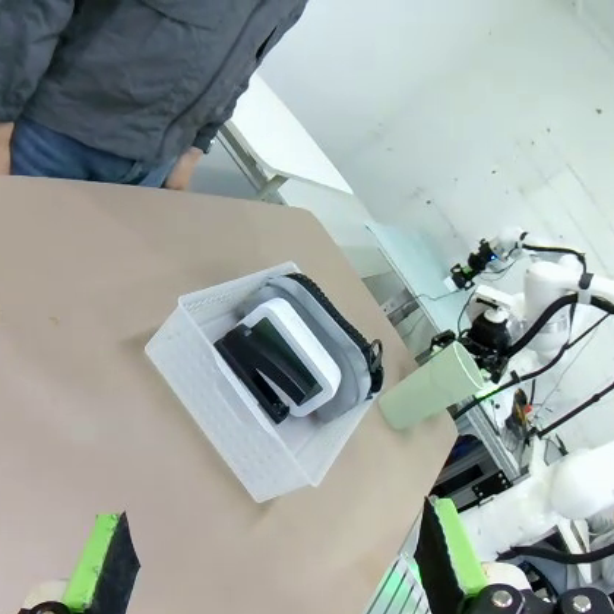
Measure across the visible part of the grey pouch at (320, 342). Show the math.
Actual size ≈ 18.5 cm
Opposite edges: (273, 278), (363, 400)
Size in the image = √((363 − 273)² + (400 − 278)²) = 152 px
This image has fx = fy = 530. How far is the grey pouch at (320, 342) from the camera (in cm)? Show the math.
Depth = focal length × actual size / size in the image = 530 × 18.5 / 152 = 64.5 cm
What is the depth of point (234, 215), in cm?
84.3
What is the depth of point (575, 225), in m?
2.861
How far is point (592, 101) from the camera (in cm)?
263.9
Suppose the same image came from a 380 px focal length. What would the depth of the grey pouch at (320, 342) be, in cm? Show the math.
Depth = focal length × actual size / size in the image = 380 × 18.5 / 152 = 46.2 cm
